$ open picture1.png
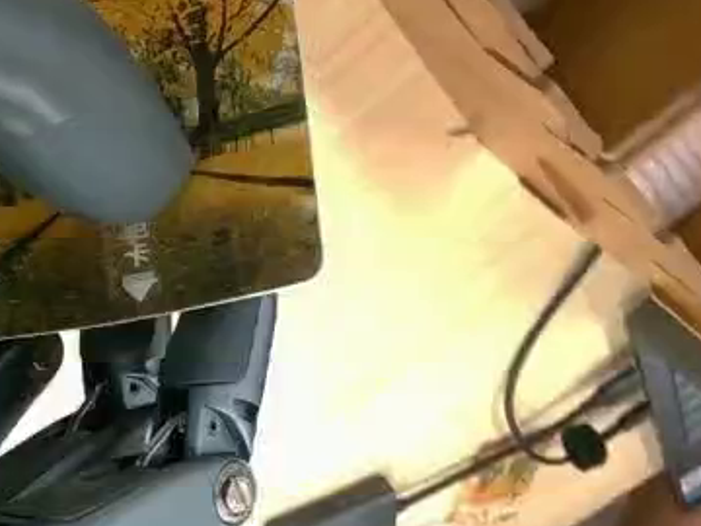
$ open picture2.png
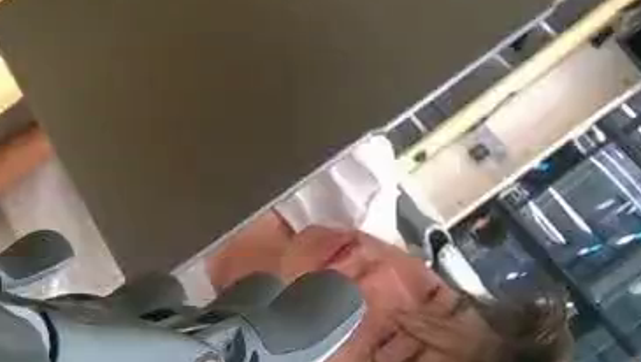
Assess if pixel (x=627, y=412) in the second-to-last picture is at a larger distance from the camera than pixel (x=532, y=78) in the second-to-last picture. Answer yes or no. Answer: yes
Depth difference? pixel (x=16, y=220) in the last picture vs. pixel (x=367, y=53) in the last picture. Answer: 0.299 metres
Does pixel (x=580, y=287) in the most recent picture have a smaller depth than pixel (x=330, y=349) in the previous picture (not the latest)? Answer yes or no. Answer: no
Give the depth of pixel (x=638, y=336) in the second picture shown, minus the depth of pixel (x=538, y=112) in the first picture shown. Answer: 5.251 metres
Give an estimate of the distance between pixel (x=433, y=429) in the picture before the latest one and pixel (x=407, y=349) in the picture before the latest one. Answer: 0.070 metres
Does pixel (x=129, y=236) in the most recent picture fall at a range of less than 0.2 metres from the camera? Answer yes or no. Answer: no
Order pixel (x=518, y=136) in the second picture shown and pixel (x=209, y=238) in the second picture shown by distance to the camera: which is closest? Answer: pixel (x=209, y=238) in the second picture shown
